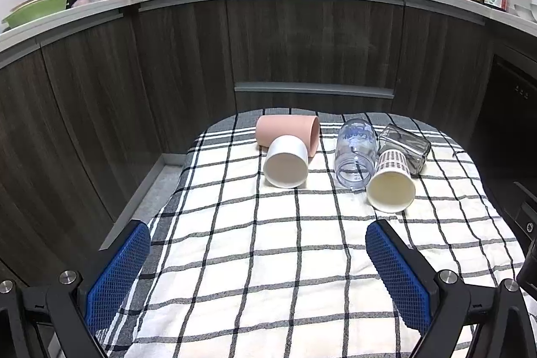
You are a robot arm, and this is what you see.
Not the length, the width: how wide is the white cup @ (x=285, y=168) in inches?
2.5in.
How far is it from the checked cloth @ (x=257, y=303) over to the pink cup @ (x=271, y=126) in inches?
11.8in.
